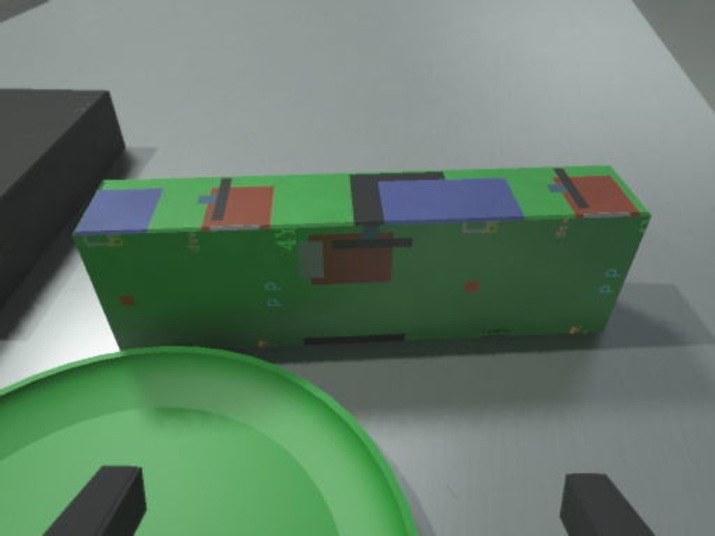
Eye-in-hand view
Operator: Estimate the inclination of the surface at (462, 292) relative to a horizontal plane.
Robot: about 90°
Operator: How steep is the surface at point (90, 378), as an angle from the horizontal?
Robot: about 32°
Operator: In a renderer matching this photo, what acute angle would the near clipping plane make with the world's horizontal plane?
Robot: about 50°
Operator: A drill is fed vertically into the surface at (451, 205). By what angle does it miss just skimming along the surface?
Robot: about 90°
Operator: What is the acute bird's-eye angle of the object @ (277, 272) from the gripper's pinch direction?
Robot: about 4°
